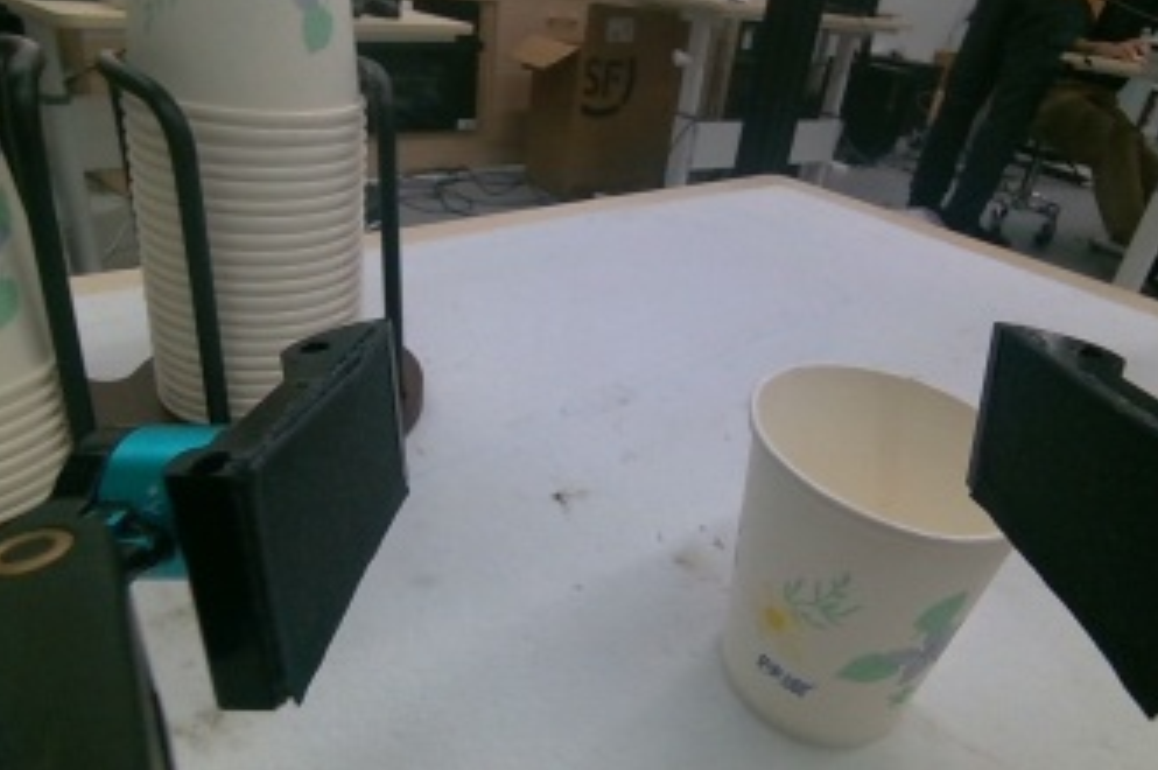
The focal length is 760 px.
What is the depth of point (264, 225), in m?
0.234
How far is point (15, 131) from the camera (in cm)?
18.8
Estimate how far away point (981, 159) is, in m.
2.667
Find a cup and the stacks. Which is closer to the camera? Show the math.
Cup: at (858, 572), depth ≈ 16.3 cm
Stacks: at (253, 183), depth ≈ 22.7 cm
Depths: 16.3 < 22.7
Closer: cup
